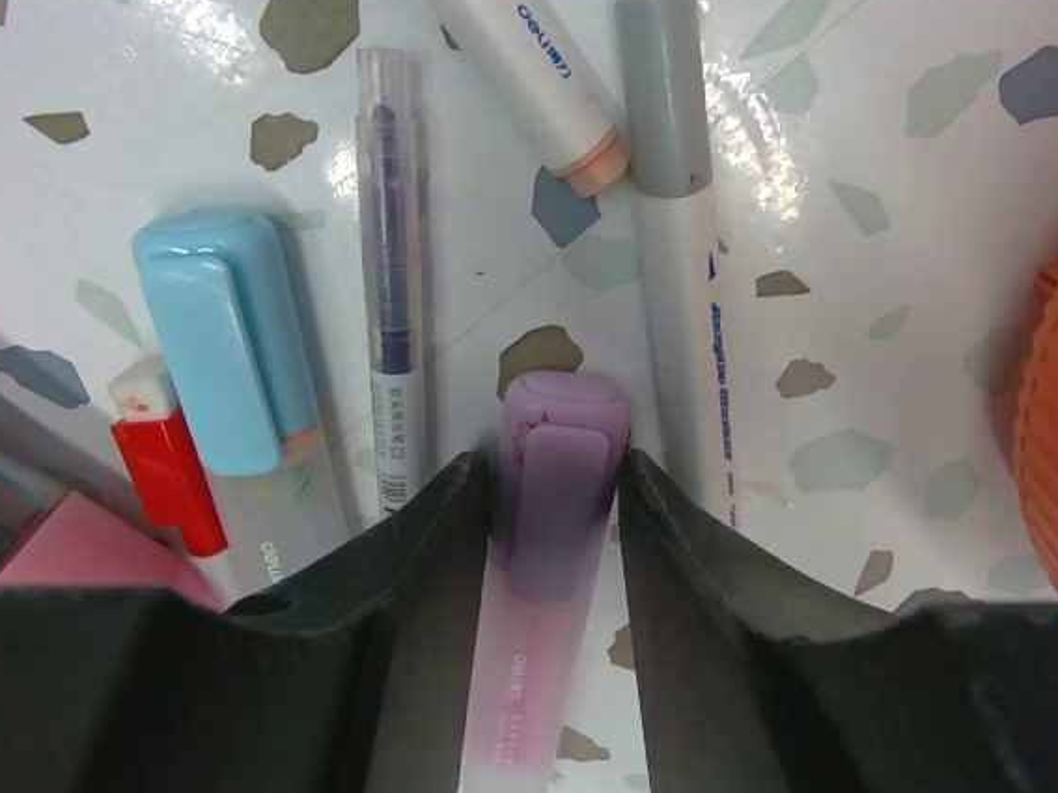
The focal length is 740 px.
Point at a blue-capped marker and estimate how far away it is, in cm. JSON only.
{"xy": [211, 267], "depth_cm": 11.6}
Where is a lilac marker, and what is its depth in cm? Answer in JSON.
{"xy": [568, 422], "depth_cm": 13.1}
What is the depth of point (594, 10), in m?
0.114
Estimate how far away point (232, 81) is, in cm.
11.9
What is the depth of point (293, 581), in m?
0.080
